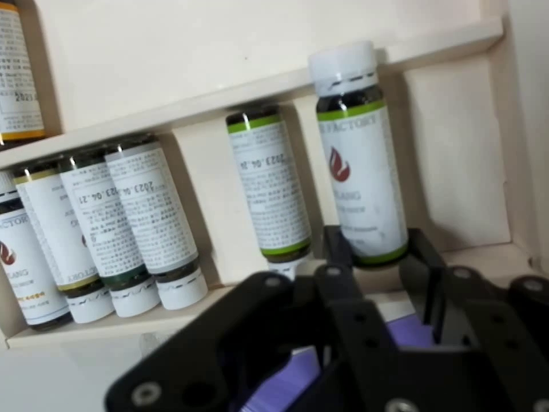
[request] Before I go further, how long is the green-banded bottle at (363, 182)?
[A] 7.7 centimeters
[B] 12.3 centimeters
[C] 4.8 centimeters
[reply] [A]
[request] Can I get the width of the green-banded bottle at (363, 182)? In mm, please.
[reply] 24 millimeters.
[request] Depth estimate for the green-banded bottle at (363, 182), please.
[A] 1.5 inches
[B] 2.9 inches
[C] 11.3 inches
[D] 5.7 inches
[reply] [D]
